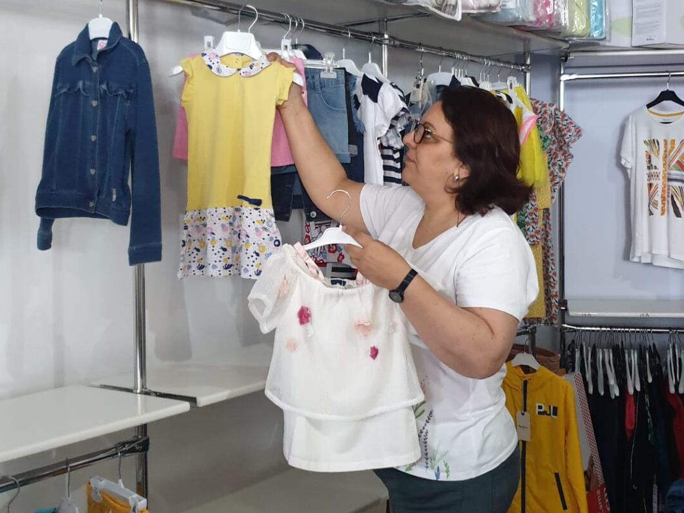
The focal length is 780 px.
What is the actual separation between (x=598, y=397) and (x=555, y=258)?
2.99ft

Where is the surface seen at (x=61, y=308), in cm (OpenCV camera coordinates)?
(-80, 15, 222)

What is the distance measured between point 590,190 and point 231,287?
84.4 inches

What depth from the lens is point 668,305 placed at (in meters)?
3.58

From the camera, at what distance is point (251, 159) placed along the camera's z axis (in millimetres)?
2090

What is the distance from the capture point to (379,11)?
8.55ft

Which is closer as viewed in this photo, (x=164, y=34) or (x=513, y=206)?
(x=513, y=206)

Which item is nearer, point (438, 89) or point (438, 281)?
point (438, 281)

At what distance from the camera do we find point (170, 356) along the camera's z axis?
2.52 metres

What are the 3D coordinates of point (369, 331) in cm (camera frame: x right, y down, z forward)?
(6, 17, 173)

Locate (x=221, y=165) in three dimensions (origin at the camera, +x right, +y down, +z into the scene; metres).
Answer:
(-0.32, -0.25, 2.10)

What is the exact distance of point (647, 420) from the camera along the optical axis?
320 cm

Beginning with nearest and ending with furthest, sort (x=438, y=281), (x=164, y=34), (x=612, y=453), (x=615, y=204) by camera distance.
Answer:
(x=438, y=281) → (x=164, y=34) → (x=612, y=453) → (x=615, y=204)

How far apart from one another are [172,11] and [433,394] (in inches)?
58.0

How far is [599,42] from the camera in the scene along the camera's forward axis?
344cm

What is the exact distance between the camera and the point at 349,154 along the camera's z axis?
2.32 m

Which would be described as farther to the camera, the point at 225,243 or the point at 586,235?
the point at 586,235

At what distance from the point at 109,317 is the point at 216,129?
0.68 m

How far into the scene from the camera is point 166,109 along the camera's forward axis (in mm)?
2426

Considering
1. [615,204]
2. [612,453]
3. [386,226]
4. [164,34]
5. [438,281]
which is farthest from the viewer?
[615,204]

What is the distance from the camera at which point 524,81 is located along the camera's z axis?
362 centimetres

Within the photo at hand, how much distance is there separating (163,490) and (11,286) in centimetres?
83

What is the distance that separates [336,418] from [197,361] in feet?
2.79
